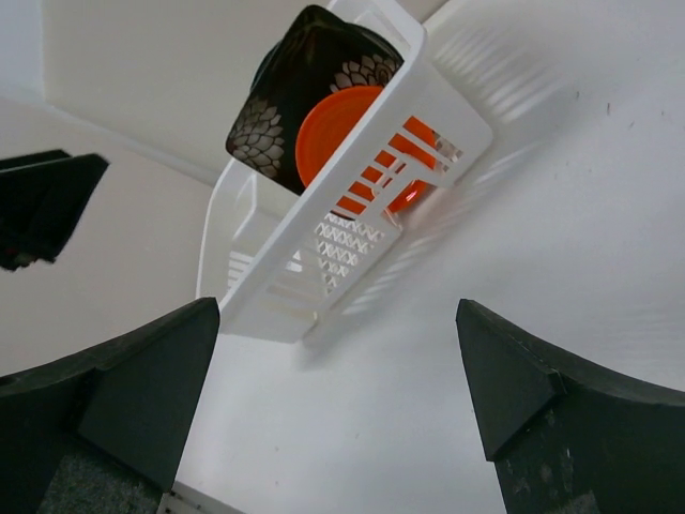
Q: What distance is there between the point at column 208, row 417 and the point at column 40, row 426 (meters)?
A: 0.774m
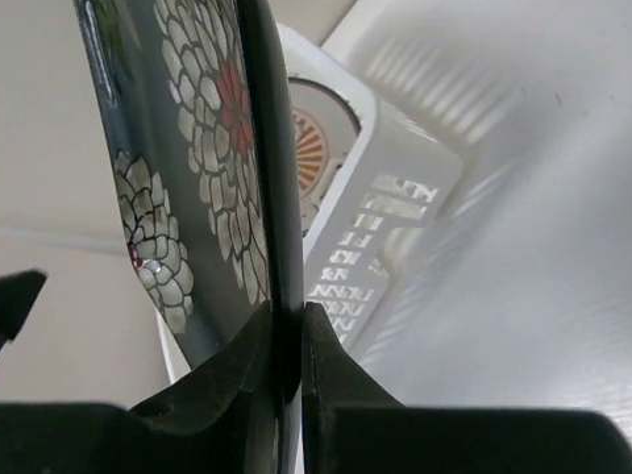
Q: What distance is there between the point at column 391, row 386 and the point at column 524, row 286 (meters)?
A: 0.177m
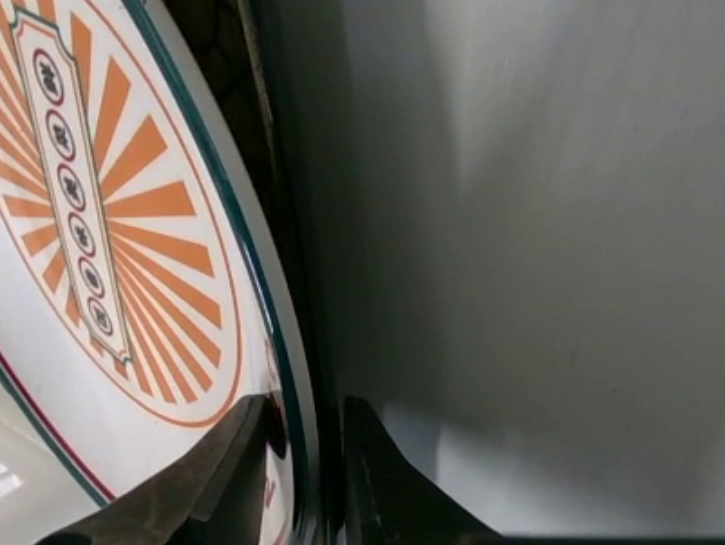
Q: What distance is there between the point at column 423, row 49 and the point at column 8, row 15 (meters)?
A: 0.112m
